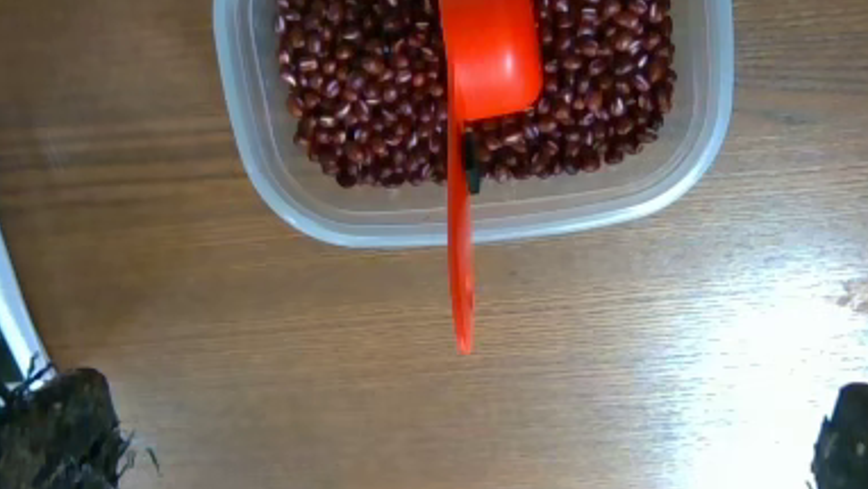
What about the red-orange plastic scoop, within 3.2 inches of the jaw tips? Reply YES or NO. NO
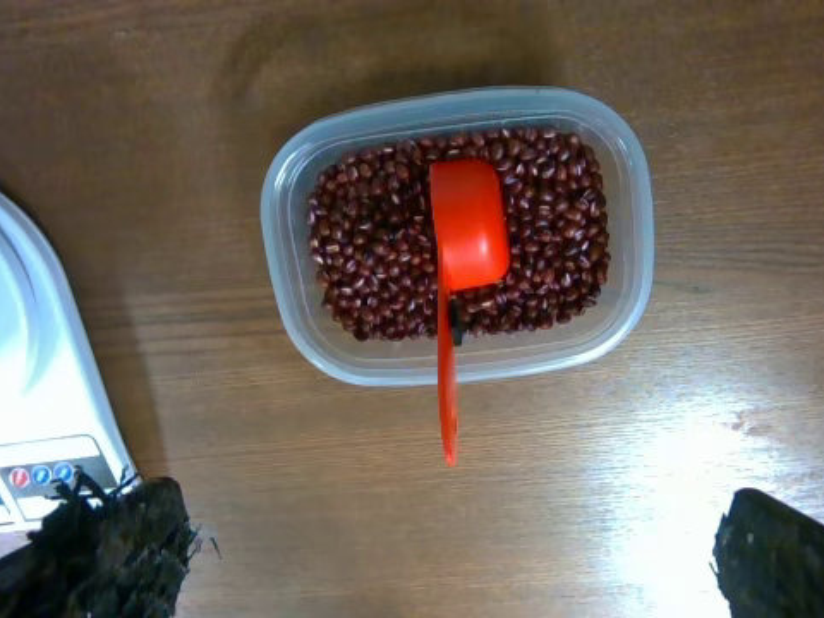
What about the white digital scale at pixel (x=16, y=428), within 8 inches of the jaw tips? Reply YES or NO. NO
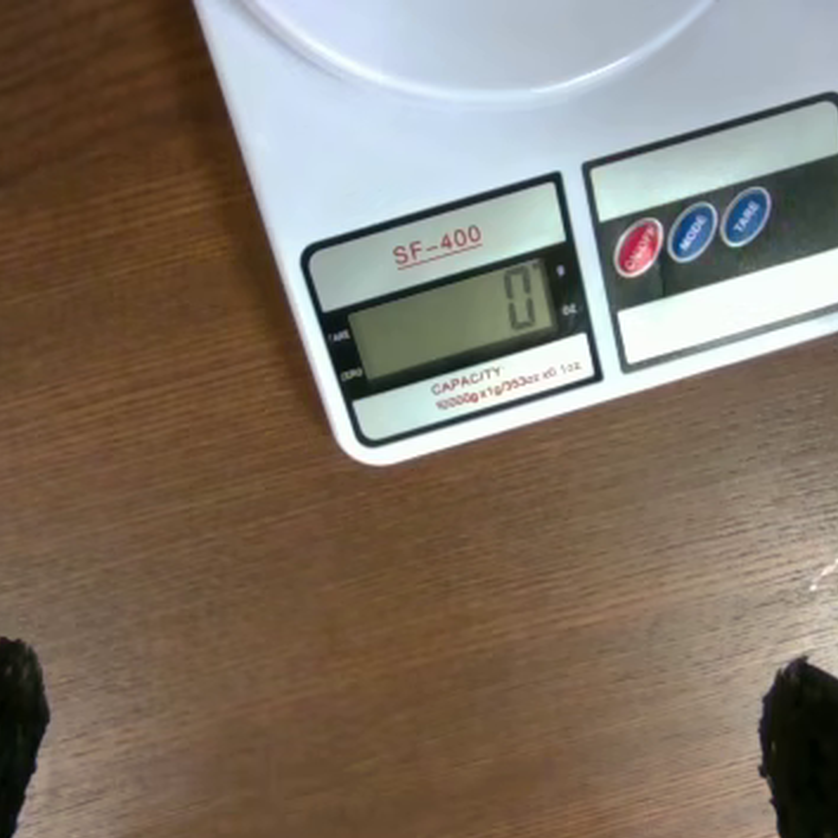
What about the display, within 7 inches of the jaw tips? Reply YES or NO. YES
